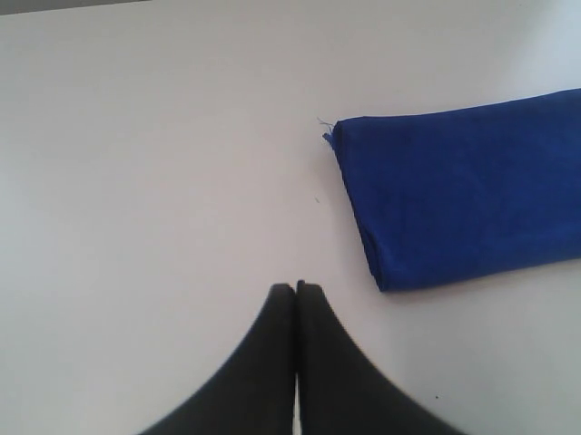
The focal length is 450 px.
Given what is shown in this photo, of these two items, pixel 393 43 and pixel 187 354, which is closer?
pixel 187 354

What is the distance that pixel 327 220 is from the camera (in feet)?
1.319

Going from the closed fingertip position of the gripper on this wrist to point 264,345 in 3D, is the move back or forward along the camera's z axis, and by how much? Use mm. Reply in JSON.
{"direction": "back", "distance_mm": 35}

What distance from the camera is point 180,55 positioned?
1.751 ft

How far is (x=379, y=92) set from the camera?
49.3 cm

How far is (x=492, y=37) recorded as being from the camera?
0.547 m

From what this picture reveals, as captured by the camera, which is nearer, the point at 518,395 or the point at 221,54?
the point at 518,395

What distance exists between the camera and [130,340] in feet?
1.106

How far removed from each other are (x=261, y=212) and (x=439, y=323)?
17.5cm

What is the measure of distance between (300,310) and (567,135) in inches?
17.37

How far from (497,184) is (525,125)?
3.37 inches

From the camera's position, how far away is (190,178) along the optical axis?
1.407 feet

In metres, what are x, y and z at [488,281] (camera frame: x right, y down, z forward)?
(0.164, 0.069, 0.370)

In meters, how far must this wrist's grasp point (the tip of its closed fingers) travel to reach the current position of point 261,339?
0.033

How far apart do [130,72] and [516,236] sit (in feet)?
1.428

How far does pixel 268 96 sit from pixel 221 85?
55 mm

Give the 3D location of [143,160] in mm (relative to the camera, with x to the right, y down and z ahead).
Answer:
(-143, -36, 441)

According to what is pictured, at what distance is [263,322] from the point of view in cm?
9.4

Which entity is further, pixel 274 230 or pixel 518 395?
pixel 274 230

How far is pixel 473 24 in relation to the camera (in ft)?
1.847

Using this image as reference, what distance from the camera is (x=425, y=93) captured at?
1.609 ft

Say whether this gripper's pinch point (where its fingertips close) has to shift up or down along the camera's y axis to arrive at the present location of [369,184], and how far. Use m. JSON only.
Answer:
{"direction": "up", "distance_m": 0.044}

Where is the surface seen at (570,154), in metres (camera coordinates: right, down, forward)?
(0.265, -0.041, 0.425)

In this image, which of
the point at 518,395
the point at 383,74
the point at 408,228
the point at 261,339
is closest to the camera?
the point at 261,339

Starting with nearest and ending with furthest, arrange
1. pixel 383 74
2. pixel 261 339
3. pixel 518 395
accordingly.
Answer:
pixel 261 339
pixel 518 395
pixel 383 74

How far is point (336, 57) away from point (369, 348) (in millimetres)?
337

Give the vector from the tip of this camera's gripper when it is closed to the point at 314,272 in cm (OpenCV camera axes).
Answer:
(2.0, 3.1, 25.2)
